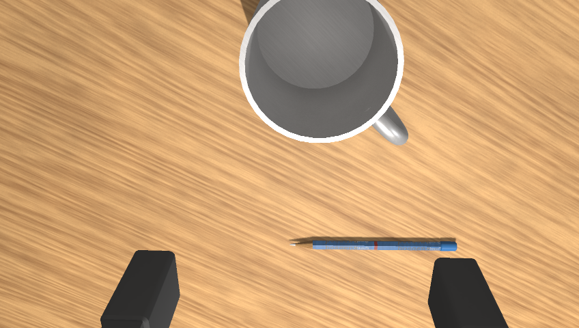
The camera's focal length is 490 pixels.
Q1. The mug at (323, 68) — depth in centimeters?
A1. ~33.6 cm

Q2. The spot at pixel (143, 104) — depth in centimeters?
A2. ~35.4 cm

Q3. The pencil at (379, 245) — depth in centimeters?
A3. ~39.8 cm

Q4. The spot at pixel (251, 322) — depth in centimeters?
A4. ~44.8 cm

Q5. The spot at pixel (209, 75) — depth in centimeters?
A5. ~34.3 cm

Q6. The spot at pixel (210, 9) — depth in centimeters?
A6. ~32.3 cm

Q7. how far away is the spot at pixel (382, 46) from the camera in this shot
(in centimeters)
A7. ~29.2 cm

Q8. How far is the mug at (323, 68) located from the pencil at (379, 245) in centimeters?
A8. ~15.5 cm

